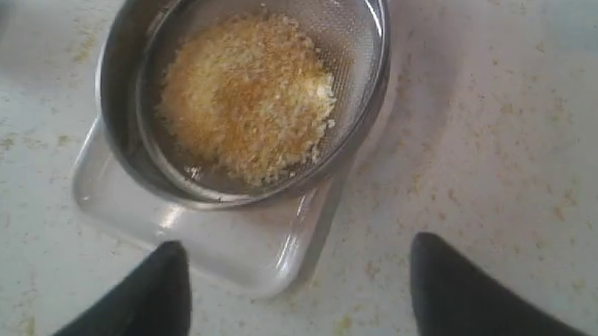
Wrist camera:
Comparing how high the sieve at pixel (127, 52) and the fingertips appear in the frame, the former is higher.
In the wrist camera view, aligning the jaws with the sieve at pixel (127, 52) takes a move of 12.4 cm left and 0.2 cm up.
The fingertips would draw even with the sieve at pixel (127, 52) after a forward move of 29.7 cm.
